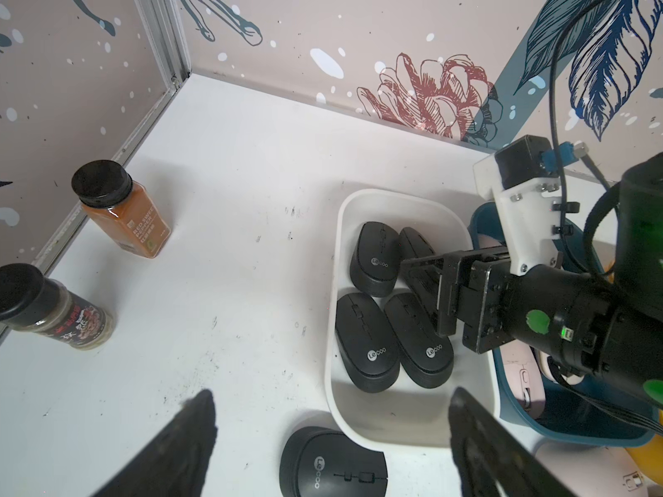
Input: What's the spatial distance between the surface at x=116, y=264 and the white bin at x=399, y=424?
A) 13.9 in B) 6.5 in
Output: A)
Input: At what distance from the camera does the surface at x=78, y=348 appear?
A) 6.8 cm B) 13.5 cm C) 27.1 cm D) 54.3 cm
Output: C)
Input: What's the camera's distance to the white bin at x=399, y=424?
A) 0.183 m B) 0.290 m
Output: B)
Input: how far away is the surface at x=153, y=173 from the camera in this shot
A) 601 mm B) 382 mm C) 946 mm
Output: B)
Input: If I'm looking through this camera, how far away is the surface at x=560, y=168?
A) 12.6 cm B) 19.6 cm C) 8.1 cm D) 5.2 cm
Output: B)
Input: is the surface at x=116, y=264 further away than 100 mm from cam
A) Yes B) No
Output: A)
